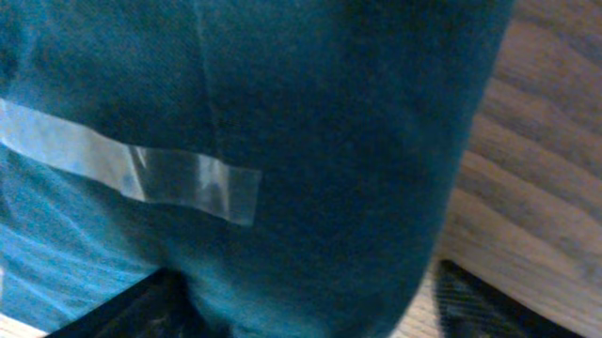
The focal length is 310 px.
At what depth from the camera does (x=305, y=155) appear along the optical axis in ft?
0.246

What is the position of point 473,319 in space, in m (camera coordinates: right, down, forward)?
(0.038, 0.033, 0.067)

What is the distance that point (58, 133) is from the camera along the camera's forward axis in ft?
0.274

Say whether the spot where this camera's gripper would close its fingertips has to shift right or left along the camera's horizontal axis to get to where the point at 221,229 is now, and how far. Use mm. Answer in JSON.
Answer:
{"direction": "left", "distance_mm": 21}

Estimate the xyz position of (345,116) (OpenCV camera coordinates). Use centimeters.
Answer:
(1.0, -1.2, 7.2)

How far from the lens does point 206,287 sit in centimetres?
8.8

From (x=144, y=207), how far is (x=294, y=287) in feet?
0.155

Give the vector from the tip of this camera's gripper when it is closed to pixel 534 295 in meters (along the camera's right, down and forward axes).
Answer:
(0.075, 0.006, 0.001)

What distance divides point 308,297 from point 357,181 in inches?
1.40

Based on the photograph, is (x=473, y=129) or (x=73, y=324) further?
(x=473, y=129)

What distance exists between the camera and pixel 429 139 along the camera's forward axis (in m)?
0.076

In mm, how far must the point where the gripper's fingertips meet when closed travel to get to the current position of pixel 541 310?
79

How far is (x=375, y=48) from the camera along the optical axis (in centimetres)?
6.8

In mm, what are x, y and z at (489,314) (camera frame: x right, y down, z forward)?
(39, 31, 64)

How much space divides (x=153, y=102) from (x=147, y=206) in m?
0.028

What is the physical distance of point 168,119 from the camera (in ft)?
0.254

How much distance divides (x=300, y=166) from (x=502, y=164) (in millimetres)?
57

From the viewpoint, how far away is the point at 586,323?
0.096 metres

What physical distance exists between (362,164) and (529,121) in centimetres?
4.7

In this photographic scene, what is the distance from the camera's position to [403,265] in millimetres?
86

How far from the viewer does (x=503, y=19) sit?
73 mm
